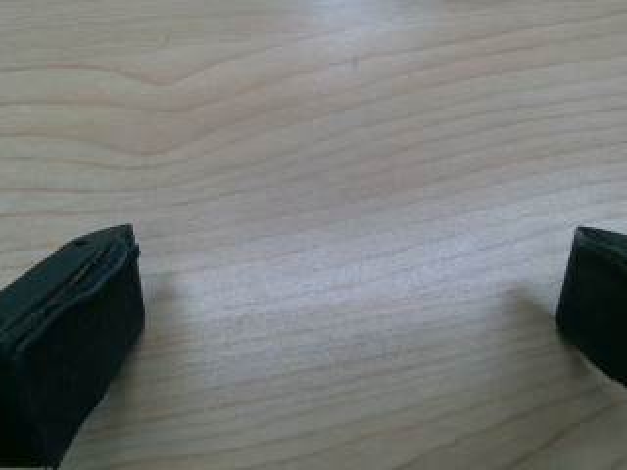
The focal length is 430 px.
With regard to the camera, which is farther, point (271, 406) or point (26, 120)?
point (26, 120)

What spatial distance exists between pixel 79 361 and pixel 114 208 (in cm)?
7.8

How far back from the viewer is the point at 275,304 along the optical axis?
12.8 centimetres

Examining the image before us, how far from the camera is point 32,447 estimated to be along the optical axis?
0.206ft

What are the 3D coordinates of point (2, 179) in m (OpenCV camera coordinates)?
(-0.107, -0.019, 0.143)

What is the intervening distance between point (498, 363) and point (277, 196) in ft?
0.28

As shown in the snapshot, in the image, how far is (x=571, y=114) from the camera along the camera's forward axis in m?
0.16

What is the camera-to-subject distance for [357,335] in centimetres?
12.4

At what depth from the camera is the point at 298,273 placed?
0.431 ft

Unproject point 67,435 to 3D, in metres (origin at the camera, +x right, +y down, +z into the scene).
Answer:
(-0.041, 0.033, 0.069)

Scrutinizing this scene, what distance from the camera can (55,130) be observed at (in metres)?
0.15

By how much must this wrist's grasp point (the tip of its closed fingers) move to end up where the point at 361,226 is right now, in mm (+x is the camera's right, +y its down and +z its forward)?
(8, -5, 26)

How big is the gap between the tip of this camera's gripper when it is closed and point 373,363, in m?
0.04

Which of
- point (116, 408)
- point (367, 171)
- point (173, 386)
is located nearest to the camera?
point (116, 408)

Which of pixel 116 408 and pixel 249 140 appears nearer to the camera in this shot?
pixel 116 408

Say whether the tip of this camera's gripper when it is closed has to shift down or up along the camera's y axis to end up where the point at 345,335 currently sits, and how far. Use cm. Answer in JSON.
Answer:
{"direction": "down", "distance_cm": 2.7}

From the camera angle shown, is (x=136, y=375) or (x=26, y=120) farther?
(x=26, y=120)

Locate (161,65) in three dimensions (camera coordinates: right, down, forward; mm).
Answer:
(-59, -66, 163)

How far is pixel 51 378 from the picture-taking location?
0.07m

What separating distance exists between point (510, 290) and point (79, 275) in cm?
11.6

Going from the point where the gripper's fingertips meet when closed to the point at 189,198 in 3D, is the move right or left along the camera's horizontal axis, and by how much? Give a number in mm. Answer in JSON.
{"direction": "left", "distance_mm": 49}

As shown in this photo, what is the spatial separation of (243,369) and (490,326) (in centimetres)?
7.3

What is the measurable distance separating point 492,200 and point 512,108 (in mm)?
41

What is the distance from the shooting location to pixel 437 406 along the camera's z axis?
0.12 metres

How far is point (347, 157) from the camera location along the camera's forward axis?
0.485ft

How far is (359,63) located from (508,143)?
63mm

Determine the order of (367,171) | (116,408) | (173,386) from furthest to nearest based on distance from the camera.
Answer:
(367,171) > (173,386) > (116,408)
